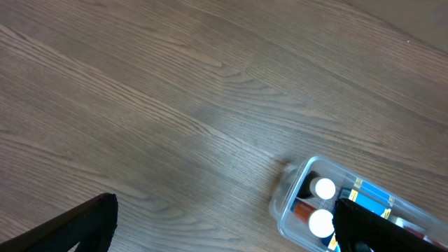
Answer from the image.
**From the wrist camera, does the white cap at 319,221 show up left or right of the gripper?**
Right, as far as I can tell.

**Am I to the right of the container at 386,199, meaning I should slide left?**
no

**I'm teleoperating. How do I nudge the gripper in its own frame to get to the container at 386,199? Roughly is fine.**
Go 0.26 metres right, 0.19 metres down and 0.20 metres forward.

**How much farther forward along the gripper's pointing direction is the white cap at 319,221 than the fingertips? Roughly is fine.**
Something like 0.14 metres.

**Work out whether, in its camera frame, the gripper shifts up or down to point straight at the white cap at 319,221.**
Down.

